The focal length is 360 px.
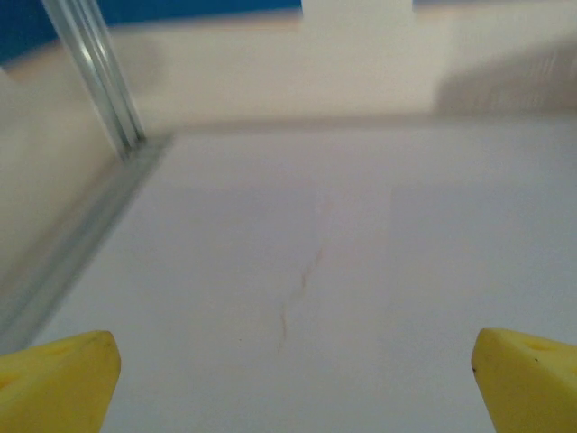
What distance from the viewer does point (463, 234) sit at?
289 mm

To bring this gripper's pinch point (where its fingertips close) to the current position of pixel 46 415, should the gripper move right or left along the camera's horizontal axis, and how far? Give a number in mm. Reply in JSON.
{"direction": "left", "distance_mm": 50}

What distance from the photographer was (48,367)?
0.236 ft

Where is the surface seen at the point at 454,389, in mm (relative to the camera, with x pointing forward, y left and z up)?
(200, -95, -99)

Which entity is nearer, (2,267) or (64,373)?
(64,373)

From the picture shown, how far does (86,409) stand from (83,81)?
0.479 meters

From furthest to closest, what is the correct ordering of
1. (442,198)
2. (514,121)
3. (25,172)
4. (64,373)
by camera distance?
(514,121) → (25,172) → (442,198) → (64,373)

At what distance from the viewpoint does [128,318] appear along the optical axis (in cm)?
26.2

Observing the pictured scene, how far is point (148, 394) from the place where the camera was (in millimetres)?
217

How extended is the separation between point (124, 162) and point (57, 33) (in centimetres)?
16.5

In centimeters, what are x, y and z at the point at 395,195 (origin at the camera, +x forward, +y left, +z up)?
(33.4, -10.0, 1.9)

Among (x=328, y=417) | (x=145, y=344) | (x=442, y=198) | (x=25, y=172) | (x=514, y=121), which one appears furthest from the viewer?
(x=514, y=121)

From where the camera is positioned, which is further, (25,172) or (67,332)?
(25,172)

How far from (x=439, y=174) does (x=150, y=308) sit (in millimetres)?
289

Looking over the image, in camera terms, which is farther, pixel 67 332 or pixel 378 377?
pixel 67 332

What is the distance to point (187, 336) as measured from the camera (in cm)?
24.6

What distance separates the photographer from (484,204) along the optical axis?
313 millimetres

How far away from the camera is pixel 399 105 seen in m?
0.466

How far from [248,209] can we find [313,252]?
0.086 meters

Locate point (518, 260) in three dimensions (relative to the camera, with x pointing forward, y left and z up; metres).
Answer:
(0.264, -0.173, -0.033)

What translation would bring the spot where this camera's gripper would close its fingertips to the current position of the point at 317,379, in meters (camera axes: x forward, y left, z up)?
(0.120, -0.016, -0.064)

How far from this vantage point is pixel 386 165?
0.372 meters

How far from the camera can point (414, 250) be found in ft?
0.924

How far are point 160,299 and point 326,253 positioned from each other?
135mm

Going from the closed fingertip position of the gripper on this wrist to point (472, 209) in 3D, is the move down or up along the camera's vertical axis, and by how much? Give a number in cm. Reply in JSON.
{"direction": "up", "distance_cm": 4.0}

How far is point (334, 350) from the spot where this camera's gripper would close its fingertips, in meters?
0.145

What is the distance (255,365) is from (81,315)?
0.145 meters
